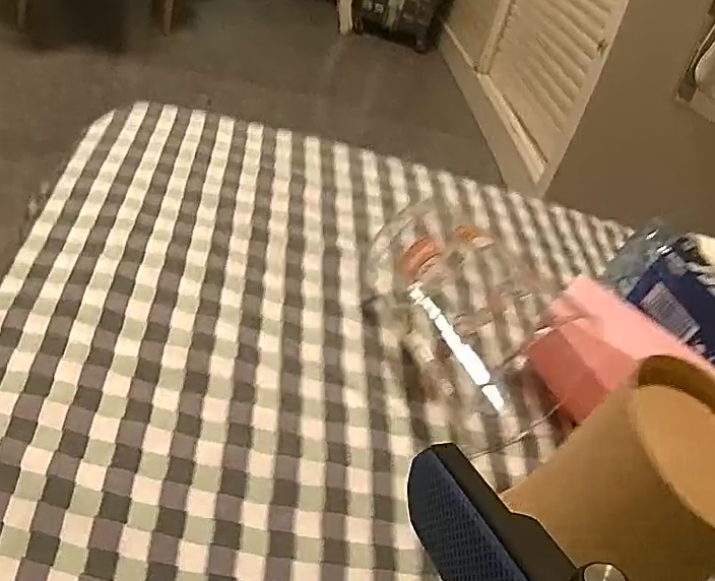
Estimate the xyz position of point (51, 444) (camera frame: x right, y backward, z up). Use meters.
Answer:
(-0.100, -0.186, -0.053)

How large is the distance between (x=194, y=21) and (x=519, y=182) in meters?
1.179

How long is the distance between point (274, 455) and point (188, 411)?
0.036 meters

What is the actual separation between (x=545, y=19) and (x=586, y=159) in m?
0.515

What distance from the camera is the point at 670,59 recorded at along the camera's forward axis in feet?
3.849

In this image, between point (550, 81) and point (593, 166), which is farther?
point (550, 81)

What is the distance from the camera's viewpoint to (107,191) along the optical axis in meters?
0.296

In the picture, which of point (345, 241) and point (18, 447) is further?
point (345, 241)

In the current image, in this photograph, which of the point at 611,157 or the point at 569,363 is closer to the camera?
the point at 569,363

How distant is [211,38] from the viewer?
1834 mm

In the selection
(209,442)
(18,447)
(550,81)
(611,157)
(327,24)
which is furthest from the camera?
(327,24)

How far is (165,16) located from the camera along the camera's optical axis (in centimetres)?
175.4

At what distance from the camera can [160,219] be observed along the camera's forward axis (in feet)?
0.959

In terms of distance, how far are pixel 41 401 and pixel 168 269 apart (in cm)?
9.0

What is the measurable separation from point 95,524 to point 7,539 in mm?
29

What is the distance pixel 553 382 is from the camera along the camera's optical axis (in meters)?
0.281

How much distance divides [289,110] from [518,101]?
68.4 centimetres

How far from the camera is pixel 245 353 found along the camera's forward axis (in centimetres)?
25.0

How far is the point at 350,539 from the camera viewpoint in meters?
0.207

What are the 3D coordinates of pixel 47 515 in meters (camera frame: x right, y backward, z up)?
(-0.093, -0.169, -0.073)

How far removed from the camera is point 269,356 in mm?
254

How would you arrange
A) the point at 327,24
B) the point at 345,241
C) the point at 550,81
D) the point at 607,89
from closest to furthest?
the point at 345,241 < the point at 607,89 < the point at 550,81 < the point at 327,24

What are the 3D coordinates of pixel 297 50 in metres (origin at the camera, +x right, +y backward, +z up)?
(-0.167, -1.952, 0.785)
